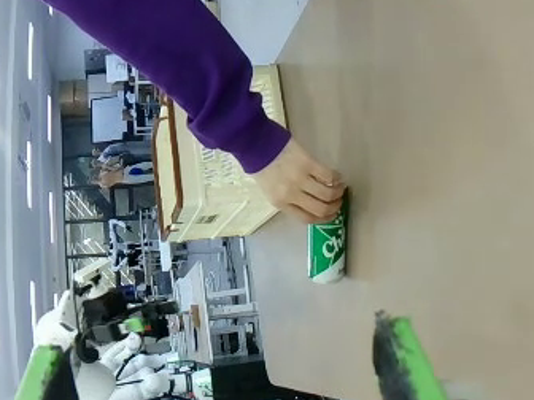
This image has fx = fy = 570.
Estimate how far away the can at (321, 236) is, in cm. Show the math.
Actual span ≈ 5.6 cm
Edges: (307, 236), (346, 237)
Span in pixels = √((346 − 307)² + (237 − 236)²) = 39 px
Depth = focal length × actual span / span in pixels = 570 × 5.6 / 39 = 81.8 cm
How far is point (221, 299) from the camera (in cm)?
437.6
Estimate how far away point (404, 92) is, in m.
0.592
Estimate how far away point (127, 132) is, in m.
5.438
